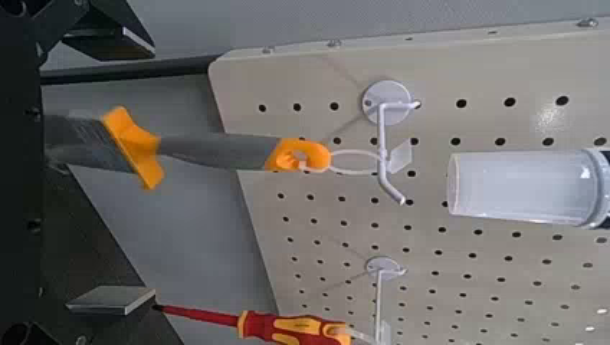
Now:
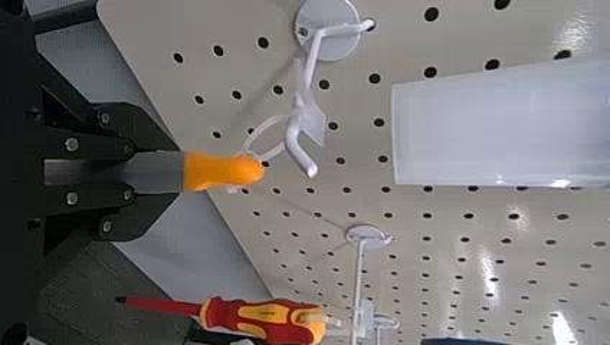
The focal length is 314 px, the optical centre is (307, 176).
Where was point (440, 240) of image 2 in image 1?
[446, 275]
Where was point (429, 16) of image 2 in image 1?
[459, 104]
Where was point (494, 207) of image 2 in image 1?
[493, 250]
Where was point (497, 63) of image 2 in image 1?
[503, 141]
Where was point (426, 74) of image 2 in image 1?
[452, 142]
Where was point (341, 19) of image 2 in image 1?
[398, 98]
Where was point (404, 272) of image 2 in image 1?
[411, 304]
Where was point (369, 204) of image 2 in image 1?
[391, 239]
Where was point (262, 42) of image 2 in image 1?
[334, 106]
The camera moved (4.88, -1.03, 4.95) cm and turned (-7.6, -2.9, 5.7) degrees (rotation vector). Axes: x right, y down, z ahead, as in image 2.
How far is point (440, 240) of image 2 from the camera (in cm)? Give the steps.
Same point in image 1: (446, 275)
Lens distortion: small
With the camera's turn undone = (446, 275) rotated by (7.6, 2.9, -5.7) degrees = (468, 218)
Shift in x = 468 - 440 = 28 px
Pixels from centre = 468 - 307 = 161 px
Depth = (focal length * move right - pixels from centre * move ahead) / shift = (314 * 4.88 - 161 * 4.95) / 28 = (1532.32 - 796.95) / 28 = 735.37 / 28 = 26.3 cm
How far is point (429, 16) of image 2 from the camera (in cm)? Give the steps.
Same point in image 1: (459, 104)
Lens distortion: small
With the camera's turn undone = (459, 104) rotated by (7.6, 2.9, -5.7) degrees = (476, 39)
Shift in x = 476 - 429 = 47 px
Pixels from centre = 476 - 307 = 169 px
Depth = (focal length * move right - pixels from centre * move ahead) / shift = (314 * 4.88 - 169 * 4.95) / 47 = (1532.32 - 836.55) / 47 = 695.77 / 47 = 14.8 cm
